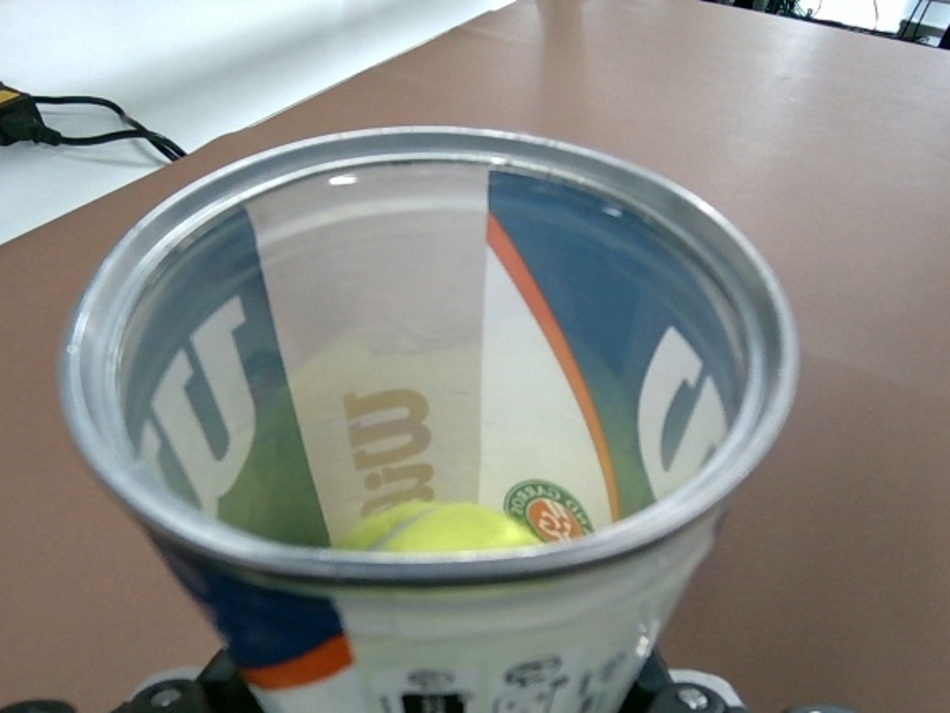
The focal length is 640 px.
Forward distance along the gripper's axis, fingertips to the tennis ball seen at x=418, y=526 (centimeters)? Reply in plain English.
About 1.4 centimetres.
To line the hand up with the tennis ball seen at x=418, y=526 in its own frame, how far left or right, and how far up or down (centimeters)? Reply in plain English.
You'd move 0.9 centimetres to the left and 2.8 centimetres up.
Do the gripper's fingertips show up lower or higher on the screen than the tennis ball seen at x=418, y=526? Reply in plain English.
The gripper's fingertips are lower in the 2D image.
